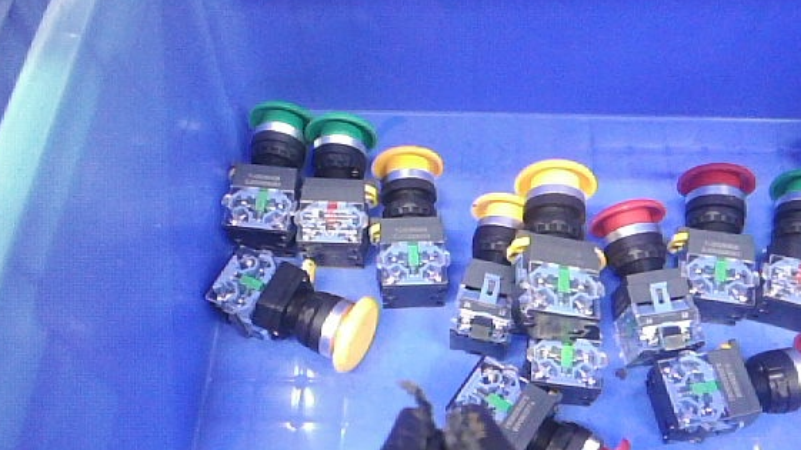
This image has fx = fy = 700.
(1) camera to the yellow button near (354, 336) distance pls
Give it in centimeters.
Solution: Approx. 33.0 centimeters
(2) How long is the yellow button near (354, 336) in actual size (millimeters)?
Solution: Approx. 37 millimeters
